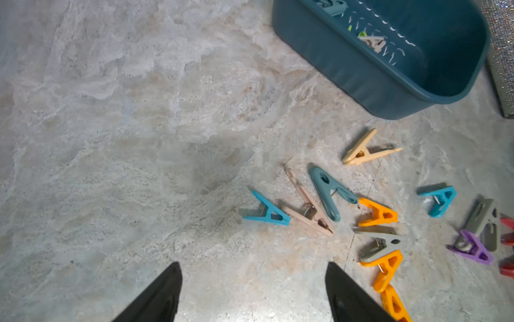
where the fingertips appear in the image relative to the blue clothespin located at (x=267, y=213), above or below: below
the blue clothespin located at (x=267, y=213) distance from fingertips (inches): 3.4
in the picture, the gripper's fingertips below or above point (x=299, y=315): above
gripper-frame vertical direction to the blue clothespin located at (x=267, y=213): down
